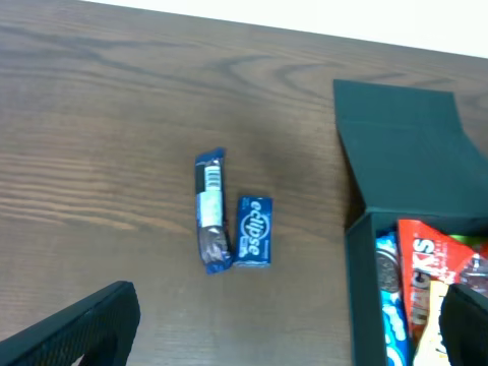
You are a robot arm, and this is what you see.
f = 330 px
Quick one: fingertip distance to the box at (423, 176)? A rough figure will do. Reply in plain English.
Straight-line range from the fingertips to the box at (423, 176): 0.34 m.
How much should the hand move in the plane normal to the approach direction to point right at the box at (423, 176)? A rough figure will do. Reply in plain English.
The in-plane displacement from the gripper axis to the box at (423, 176) amounts to 0.16 m to the right and 0.09 m down.
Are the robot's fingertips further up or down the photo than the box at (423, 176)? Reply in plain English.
The robot's fingertips are further down in the photo.
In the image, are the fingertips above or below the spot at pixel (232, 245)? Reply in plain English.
The fingertips appear below the spot at pixel (232, 245) in the image.
